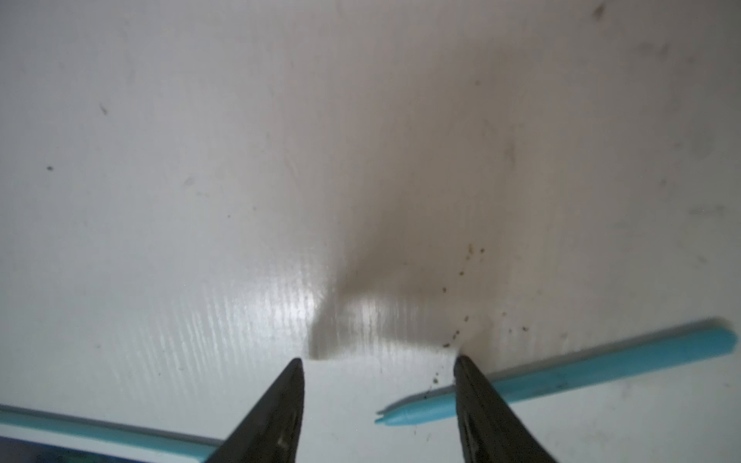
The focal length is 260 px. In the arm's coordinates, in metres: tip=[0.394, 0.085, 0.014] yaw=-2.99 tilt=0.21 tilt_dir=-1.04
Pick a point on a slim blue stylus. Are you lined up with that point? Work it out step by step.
Slim blue stylus: at (647, 360)
Going straight down, the gripper lands at: (374, 370)
Offset right in the picture ~ 0.090 m
Offset up in the picture ~ 0.014 m
Picture right, in the arm's axes = (cos(yaw), sin(yaw)) = (cos(-2.99), sin(-2.99)) = (-0.989, -0.151)
Picture up, in the arm's axes = (-sin(yaw), cos(yaw)) = (0.151, -0.989)
Move = offset right * picture right + offset up * picture up = 0.090 * (-0.989, -0.151) + 0.014 * (0.151, -0.989) = (-0.087, -0.027) m
Goal = tip + move = (0.394, 0.085) + (-0.087, -0.027) = (0.307, 0.058) m
Length of the move = sqrt((-0.087)**2 + (-0.027)**2) = 0.091 m
Lined up (within 0.02 m)? 0.091 >= 0.02, so no
